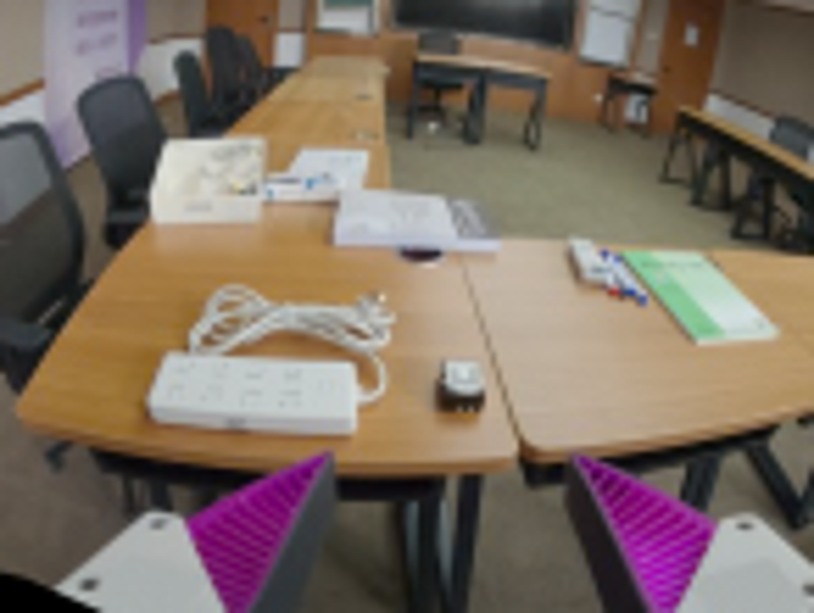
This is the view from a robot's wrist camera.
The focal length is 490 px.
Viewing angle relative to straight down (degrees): 56°
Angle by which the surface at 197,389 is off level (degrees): 0°
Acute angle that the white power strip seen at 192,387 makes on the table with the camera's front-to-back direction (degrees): 83°
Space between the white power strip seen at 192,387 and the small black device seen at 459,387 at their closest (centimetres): 9.0cm
